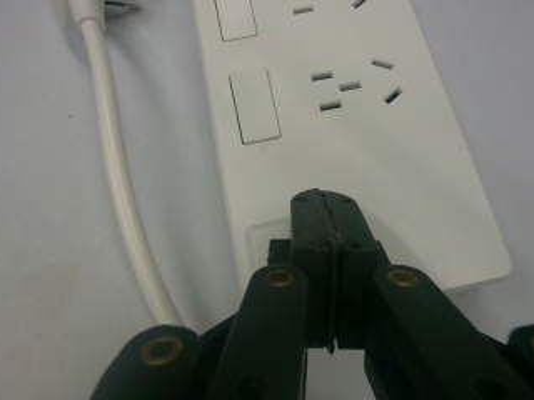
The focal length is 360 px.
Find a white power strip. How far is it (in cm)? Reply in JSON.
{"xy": [334, 120], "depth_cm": 12.7}
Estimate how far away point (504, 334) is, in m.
0.127
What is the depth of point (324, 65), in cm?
13.4
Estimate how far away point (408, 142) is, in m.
0.124
